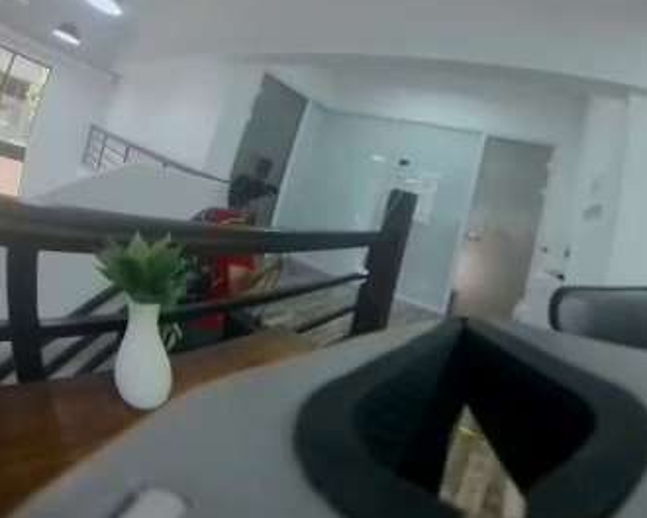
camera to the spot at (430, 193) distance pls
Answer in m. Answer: 3.70 m
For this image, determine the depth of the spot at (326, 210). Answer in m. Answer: 4.59 m
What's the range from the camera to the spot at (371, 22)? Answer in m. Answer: 1.82 m
